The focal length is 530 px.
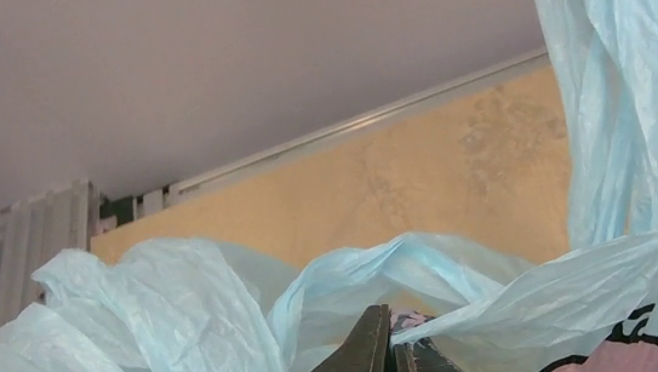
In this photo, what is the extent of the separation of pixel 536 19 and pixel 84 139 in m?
0.49

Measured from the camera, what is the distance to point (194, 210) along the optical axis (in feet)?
1.77

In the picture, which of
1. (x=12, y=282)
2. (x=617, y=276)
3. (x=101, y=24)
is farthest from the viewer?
(x=12, y=282)

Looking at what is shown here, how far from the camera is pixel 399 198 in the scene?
1.555ft

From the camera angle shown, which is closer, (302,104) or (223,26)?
(223,26)

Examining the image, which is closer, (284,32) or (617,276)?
(617,276)

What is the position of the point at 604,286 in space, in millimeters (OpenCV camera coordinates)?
(63, 23, 112)

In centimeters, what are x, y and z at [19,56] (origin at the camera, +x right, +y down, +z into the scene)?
(-25.9, -10.8, 49.1)

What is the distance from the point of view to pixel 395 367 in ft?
0.31

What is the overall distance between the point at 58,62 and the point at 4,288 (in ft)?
0.74

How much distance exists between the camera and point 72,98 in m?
0.53

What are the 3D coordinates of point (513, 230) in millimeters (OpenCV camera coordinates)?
(153, 37, 420)

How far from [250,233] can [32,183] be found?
0.26 m

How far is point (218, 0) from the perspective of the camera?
487 millimetres

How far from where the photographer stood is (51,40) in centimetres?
48.6

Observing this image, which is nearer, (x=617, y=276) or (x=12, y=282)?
(x=617, y=276)

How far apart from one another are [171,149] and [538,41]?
42.3 centimetres

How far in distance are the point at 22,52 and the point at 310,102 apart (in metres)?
0.26

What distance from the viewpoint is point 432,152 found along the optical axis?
495 millimetres

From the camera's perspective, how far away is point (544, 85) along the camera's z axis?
505mm

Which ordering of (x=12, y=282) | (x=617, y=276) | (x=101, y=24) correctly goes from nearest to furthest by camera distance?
(x=617, y=276)
(x=101, y=24)
(x=12, y=282)

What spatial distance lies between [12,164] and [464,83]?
0.47 m

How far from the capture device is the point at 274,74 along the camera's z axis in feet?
1.81
